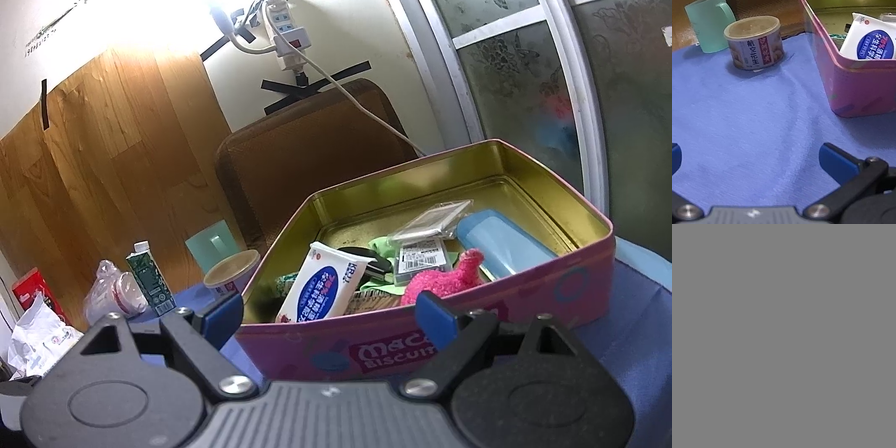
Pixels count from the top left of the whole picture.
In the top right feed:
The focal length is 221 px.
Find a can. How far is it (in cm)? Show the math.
Position in the image: (755, 46)
Edges: (730, 50), (780, 35)
Apparent size = sqrt((780 - 730)^2 + (50 - 35)^2) = 52 px
True size ≈ 7.4 cm
Distance = focal length * true size / apparent size = 221 * 7.4 / 52 = 31.5 cm
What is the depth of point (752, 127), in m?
0.224
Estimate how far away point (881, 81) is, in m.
0.177
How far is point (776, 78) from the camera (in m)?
0.279
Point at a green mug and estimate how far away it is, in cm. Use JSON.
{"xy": [708, 25], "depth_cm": 36.6}
